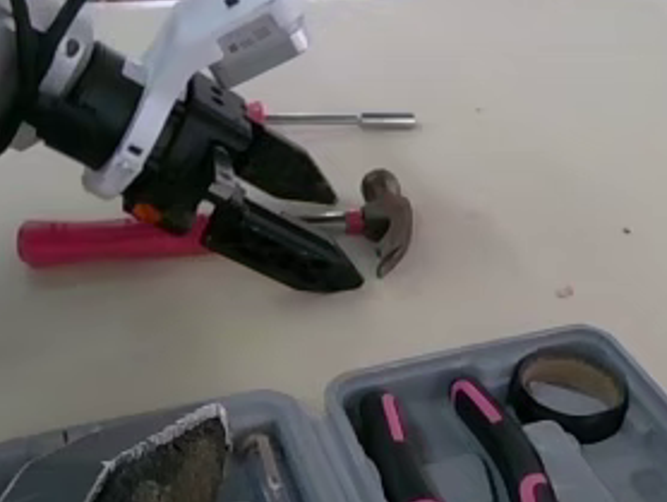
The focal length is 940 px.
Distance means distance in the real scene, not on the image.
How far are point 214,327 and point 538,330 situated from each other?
5.29 inches

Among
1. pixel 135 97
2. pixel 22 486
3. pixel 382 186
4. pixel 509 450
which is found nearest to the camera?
pixel 22 486

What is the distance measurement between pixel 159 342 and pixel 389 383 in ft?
0.348

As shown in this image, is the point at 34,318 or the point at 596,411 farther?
the point at 34,318

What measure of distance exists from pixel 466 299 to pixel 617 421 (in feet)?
0.349

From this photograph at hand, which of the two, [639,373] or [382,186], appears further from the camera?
[382,186]

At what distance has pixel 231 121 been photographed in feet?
1.323

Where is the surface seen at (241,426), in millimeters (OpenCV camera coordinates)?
(-31, 59, 321)

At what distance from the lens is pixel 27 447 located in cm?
31.4

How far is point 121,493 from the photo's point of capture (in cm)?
7.4

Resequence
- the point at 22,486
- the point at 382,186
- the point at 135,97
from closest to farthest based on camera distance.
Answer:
1. the point at 22,486
2. the point at 135,97
3. the point at 382,186

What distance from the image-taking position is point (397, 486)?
293 mm

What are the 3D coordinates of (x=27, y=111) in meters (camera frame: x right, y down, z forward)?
(-0.115, -0.051, 0.386)

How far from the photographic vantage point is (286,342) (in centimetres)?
38.5

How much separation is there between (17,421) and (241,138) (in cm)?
14.3

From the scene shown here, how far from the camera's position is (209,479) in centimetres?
9.7

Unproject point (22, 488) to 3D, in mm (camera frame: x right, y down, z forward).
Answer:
(-23, 18, 72)

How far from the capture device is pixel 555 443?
307 mm

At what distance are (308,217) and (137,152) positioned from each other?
94 millimetres

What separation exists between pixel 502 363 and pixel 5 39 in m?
0.218

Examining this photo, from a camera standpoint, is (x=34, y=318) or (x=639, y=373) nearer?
(x=639, y=373)

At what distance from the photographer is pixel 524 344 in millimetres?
345

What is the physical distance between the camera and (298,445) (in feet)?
1.009
